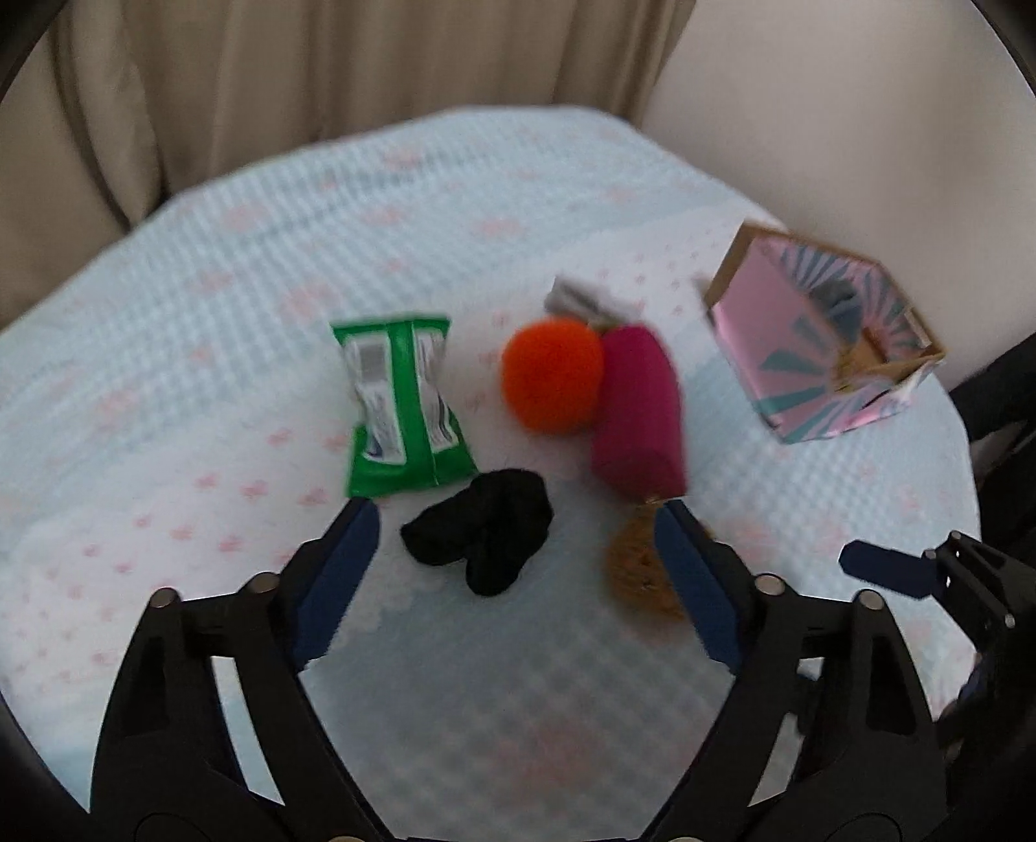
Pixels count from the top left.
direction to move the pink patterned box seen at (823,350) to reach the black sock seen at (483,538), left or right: left
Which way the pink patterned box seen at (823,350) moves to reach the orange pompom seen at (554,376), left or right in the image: left.
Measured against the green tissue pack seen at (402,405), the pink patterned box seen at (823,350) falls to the right in the image.
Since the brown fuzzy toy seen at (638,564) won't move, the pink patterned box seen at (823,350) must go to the left in the image to meet it.
